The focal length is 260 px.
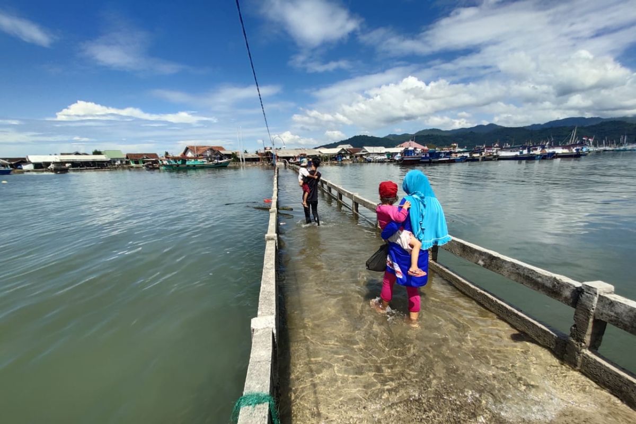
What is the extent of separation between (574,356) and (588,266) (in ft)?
19.5

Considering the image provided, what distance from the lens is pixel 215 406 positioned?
9.75ft

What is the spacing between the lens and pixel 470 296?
13.7 ft

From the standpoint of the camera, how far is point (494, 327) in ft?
11.2

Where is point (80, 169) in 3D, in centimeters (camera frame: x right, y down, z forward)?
(-6977, -1255, 7569)

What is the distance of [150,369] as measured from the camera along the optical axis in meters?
3.60

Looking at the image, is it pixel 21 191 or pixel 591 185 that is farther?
pixel 21 191

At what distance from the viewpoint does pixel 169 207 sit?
16.0 m

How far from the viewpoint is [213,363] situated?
362cm

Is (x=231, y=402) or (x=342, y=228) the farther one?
(x=342, y=228)

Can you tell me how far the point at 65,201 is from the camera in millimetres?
20156

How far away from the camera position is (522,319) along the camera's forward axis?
3.25 meters

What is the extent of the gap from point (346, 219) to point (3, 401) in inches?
349

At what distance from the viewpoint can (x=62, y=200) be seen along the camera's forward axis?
2050 cm

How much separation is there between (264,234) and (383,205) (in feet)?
22.9

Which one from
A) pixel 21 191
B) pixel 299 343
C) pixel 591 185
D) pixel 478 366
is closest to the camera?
pixel 478 366

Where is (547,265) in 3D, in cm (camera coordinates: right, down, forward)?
(602, 140, 676)

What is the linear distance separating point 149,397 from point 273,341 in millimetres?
1911

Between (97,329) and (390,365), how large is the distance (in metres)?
4.98

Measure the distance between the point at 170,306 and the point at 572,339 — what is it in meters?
6.07

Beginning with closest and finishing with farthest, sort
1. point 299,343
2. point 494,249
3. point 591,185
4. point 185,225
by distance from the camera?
1. point 299,343
2. point 494,249
3. point 185,225
4. point 591,185

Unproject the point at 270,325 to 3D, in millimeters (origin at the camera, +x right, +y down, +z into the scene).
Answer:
(-526, 1240, 2820)

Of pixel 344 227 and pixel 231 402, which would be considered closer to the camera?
pixel 231 402
